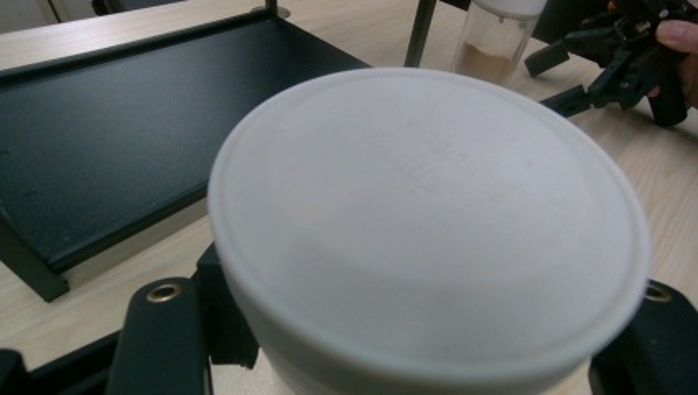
Prompt: is the camera less than 64 cm away from the point at column 672, row 116
Response: Yep

Prompt: How much distance lies between the point at column 672, row 116 and the point at column 50, row 292, point to point? In centimetres, please. Just the number.
Response: 46.0

Prompt: Given 6.7 cm, is the point at column 50, row 292 nearer the camera than that?
Response: Nope

Prompt: Which object has the greater depth, the point at column 181, row 155 or the point at column 200, row 242?
Response: point at column 181, row 155

